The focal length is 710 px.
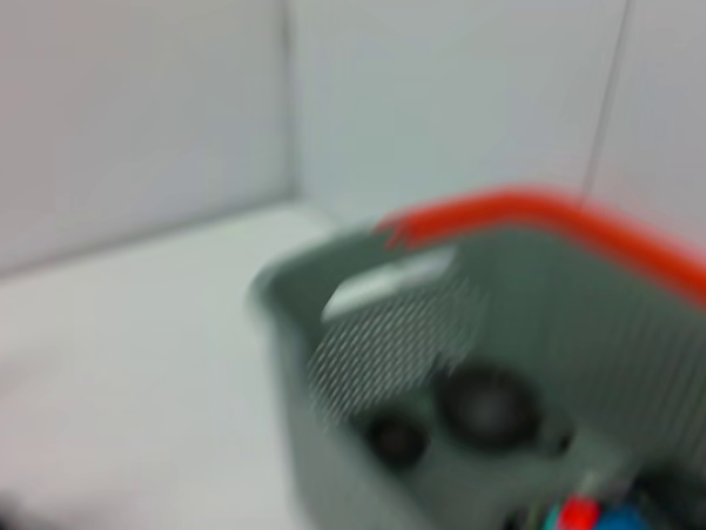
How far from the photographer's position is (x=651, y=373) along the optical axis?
0.471 m

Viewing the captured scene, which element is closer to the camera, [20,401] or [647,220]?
[647,220]

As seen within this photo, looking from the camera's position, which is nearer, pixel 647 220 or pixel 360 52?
pixel 647 220

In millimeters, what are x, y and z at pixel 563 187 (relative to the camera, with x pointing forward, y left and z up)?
(513, -152, 56)

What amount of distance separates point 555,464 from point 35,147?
0.546 meters

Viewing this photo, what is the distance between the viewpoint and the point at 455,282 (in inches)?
20.45

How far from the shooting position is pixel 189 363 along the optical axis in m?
0.650

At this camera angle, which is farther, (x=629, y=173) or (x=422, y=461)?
(x=422, y=461)

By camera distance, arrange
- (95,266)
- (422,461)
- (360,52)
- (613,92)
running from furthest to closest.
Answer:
1. (95,266)
2. (360,52)
3. (422,461)
4. (613,92)

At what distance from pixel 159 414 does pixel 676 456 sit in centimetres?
39.7

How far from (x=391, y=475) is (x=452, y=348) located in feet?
0.351

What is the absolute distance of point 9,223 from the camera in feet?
2.346

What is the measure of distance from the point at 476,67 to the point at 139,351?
1.280ft

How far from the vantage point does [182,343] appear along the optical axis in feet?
2.208

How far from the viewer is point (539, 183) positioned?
0.530 meters

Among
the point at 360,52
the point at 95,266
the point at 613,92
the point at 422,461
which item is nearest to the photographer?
the point at 613,92

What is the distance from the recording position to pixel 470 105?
55.9 centimetres

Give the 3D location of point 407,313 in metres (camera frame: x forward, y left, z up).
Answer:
(0.515, -0.039, -0.035)

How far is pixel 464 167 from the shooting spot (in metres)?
0.588

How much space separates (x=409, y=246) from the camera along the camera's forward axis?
48.3cm

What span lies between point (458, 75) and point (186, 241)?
15.73 inches

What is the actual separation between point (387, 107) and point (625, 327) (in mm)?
289

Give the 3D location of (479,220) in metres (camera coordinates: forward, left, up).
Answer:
(0.523, -0.093, 0.033)
